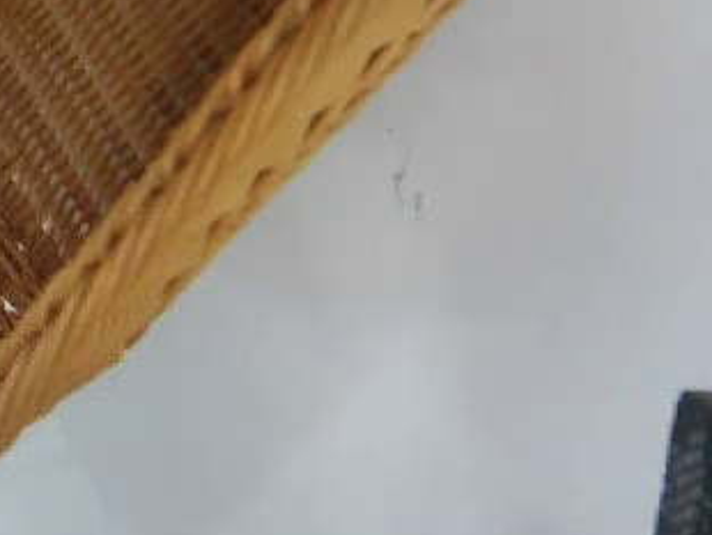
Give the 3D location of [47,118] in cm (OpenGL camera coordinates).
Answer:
(-10.8, 5.1, -40.2)

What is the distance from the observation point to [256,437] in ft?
1.210

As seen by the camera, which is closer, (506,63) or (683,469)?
(683,469)

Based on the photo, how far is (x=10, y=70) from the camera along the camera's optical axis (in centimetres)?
40.8

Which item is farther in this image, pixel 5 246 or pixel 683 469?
pixel 5 246

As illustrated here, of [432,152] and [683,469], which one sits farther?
[432,152]

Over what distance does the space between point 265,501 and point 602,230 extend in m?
0.141

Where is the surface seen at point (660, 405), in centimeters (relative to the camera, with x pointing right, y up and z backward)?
(7.2, -3.3, -29.7)

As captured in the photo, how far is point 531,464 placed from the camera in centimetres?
31.8

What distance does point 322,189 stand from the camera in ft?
1.129

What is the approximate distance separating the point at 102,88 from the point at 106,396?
0.349 feet

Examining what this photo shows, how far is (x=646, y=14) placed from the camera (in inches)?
11.24

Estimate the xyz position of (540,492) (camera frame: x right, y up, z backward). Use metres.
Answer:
(0.047, -0.058, -0.318)

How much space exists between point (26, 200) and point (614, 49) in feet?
0.699

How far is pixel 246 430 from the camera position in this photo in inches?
14.60

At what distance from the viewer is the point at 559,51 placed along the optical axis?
0.979 feet

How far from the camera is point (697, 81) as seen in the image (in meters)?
0.281

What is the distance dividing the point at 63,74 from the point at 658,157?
208 millimetres

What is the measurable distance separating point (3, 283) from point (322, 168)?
0.126m

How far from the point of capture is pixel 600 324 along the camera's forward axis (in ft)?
0.991

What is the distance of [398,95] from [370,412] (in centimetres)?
9.1
